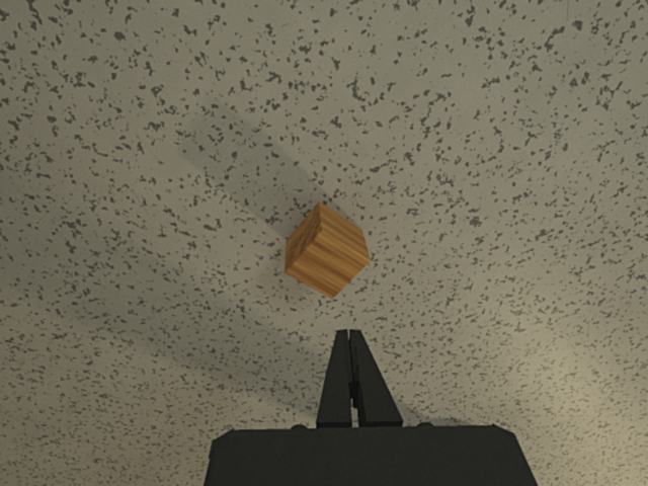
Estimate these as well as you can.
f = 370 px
Give the depth of the block at (325, 251) relative to the camera. Give it in millimeters.

Approx. 190 mm

Give me the depth of the point at (588, 249). Give it in millimeters.

Approx. 240 mm

How much farther than the point at (205, 132) is the point at (501, 235) from the camera in millimeters?

Approx. 44 mm

Please tell me the depth of the point at (130, 176) as seen from the camera. Give it in millimeters.

Approx. 197 mm

Please report the distance between the lens and the point at (257, 336). Give it in millimeters.

Approx. 267 mm

the depth at the point at (297, 248) in millimeters?

Approx. 200 mm

Depth reading at the point at (638, 190) in millimeters?

Approx. 219 mm

